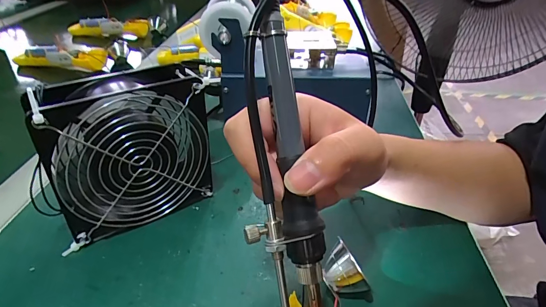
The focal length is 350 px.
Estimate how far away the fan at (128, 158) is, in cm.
28.6
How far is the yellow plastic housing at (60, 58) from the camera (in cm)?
61.2
